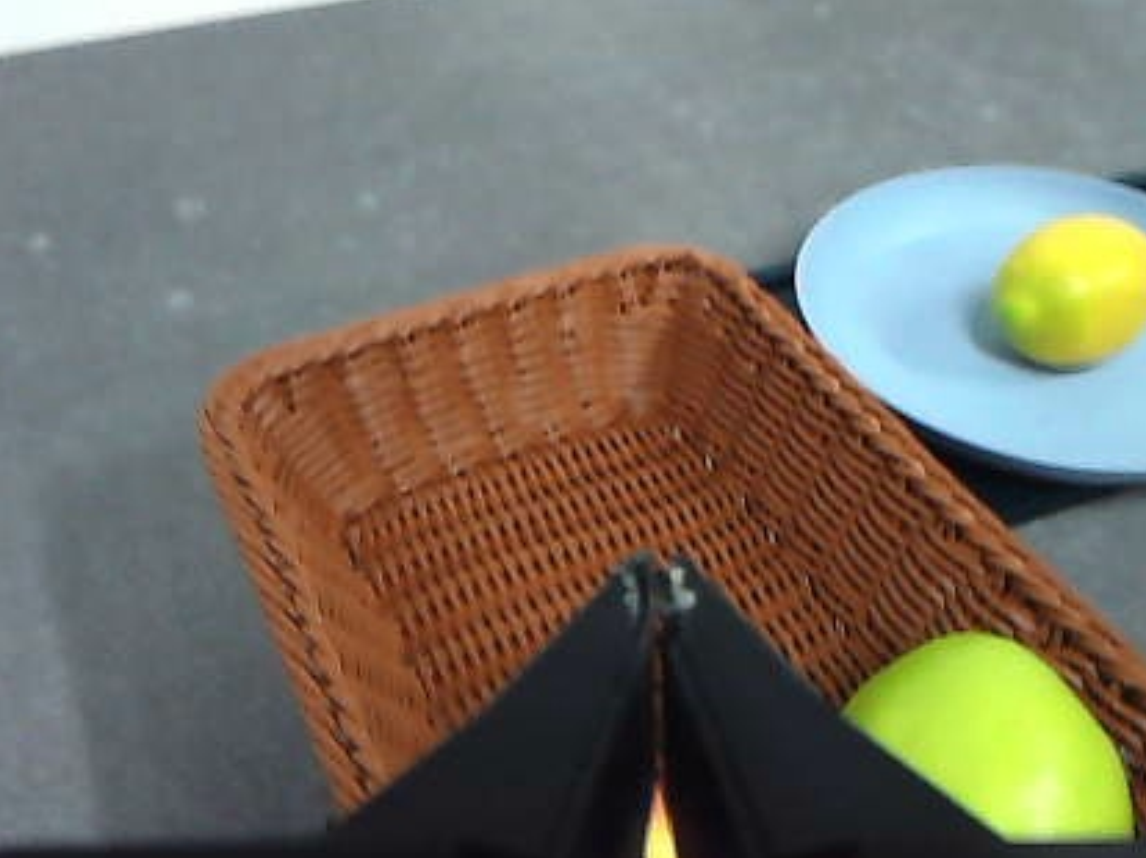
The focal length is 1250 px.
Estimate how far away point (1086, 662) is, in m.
0.33
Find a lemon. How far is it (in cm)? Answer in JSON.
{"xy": [1083, 286], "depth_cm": 47.5}
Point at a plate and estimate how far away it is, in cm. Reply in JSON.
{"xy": [898, 261], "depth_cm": 55.8}
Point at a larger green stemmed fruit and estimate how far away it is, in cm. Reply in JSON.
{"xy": [972, 709], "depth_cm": 29.3}
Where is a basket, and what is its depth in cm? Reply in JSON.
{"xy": [435, 474], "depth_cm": 44.3}
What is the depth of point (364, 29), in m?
0.73
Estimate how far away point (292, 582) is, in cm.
33.9
